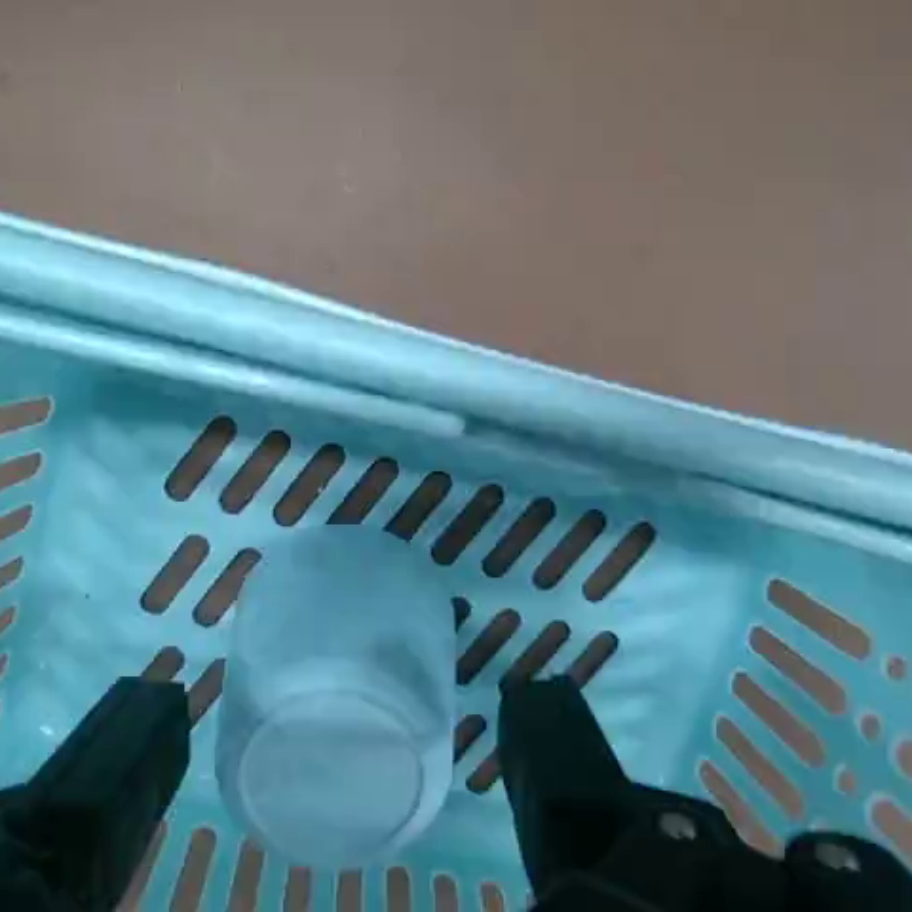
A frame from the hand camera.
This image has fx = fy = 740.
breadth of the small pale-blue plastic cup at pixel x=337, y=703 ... 0.059 m.
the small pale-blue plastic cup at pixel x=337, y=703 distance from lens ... 0.166 m.
